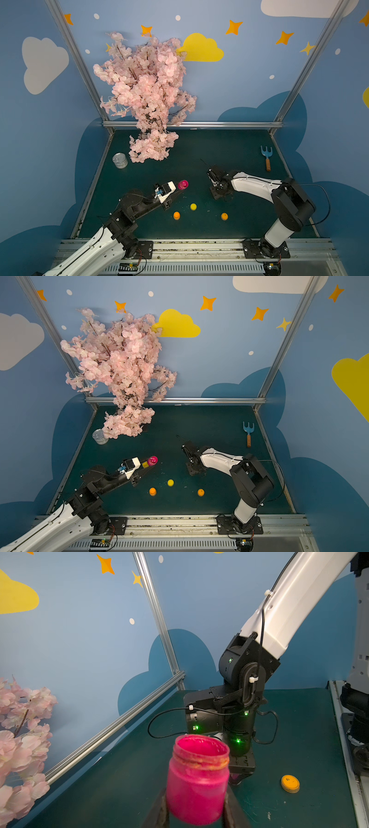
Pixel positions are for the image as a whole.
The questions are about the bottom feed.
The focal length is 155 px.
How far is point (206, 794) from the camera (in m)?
0.066
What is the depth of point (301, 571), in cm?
19.3
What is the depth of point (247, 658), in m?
0.220
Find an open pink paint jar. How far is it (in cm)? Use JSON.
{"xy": [198, 778], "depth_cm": 6.7}
